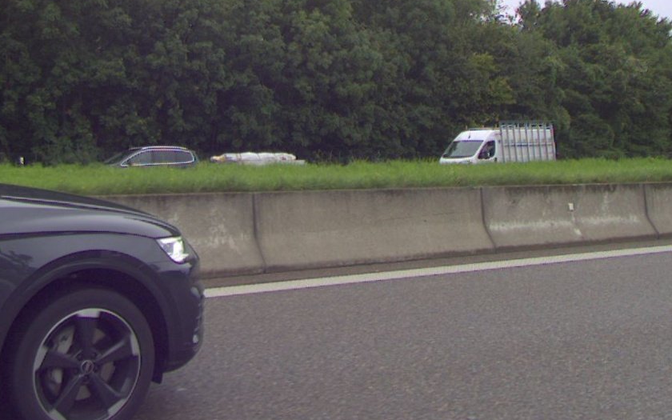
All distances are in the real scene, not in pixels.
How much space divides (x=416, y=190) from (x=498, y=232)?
55.1 inches

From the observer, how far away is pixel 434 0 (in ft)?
170

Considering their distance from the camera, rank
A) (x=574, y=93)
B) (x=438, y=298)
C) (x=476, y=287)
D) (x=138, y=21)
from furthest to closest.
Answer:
(x=574, y=93) > (x=138, y=21) > (x=476, y=287) > (x=438, y=298)

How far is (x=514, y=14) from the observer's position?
2647 inches

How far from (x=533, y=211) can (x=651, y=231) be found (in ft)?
7.54

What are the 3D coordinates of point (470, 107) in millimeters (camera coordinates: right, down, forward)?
(9069, -6876, 56421)

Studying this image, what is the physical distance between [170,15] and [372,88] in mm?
14877

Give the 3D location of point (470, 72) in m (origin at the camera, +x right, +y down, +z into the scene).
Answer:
(8.61, -8.73, 53.23)

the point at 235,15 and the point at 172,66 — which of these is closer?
the point at 172,66

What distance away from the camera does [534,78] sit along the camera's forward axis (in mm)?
59739

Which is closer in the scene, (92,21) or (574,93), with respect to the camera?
(92,21)

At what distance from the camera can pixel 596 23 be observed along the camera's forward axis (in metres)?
66.3

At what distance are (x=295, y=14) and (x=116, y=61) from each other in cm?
1101

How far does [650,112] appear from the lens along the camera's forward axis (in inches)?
2726

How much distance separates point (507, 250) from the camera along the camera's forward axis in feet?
34.0

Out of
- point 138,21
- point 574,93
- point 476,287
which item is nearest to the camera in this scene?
point 476,287

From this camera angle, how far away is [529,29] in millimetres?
60044

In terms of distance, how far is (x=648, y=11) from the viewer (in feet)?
252

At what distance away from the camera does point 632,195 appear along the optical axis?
41.9 ft

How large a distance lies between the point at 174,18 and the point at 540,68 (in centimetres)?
3053

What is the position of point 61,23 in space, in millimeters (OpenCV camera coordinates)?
(-15452, -10059, 42079)

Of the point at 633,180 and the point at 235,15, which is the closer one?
the point at 633,180

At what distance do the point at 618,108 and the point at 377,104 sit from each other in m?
24.3
